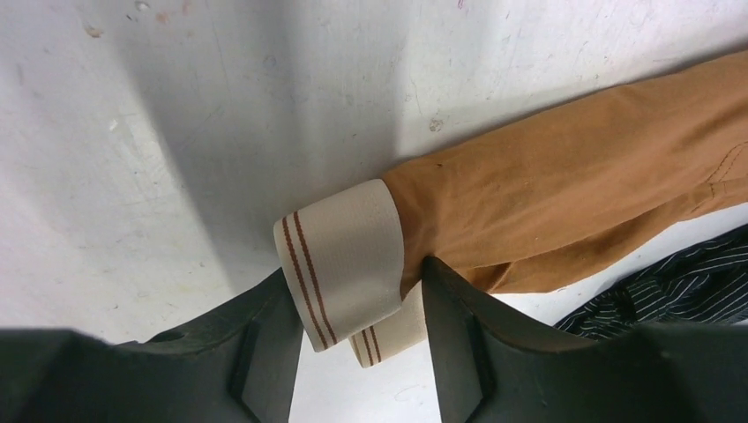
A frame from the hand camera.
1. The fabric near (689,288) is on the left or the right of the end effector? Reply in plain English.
To grasp the fabric near (689,288), the jaws have to slide right.
